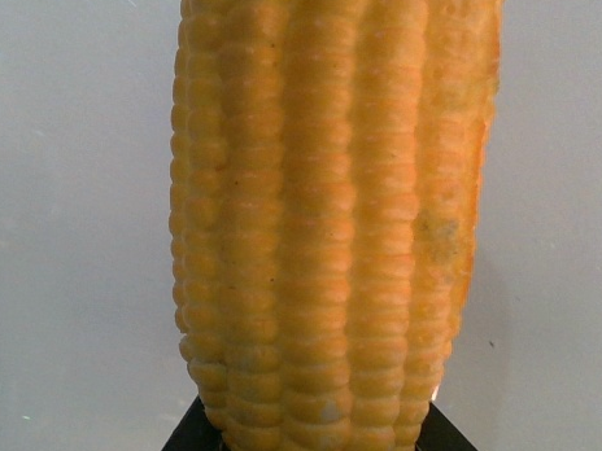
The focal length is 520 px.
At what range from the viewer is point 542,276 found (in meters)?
0.154

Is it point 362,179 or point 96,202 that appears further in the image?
point 96,202

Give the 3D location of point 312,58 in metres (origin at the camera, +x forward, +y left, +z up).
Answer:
(0.063, -0.001, 0.020)

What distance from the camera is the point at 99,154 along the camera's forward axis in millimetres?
171

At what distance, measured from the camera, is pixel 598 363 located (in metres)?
0.153

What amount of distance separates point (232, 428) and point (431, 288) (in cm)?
3.3

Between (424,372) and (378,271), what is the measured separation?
0.052ft

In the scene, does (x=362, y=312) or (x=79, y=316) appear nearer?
(x=362, y=312)

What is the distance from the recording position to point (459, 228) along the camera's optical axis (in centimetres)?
6.8

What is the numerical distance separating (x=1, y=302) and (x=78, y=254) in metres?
0.035

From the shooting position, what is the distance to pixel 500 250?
15.5 centimetres

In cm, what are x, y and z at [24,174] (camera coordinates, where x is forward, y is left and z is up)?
(17.4, 9.6, 1.8)

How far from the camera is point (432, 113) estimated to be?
6.6 cm

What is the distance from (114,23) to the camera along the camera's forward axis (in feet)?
0.561

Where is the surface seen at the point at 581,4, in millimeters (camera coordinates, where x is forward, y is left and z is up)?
(155, -79, 62)

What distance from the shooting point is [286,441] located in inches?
2.61

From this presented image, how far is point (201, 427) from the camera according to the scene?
0.071 meters

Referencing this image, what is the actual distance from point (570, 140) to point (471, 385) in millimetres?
77

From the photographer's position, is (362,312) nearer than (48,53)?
Yes
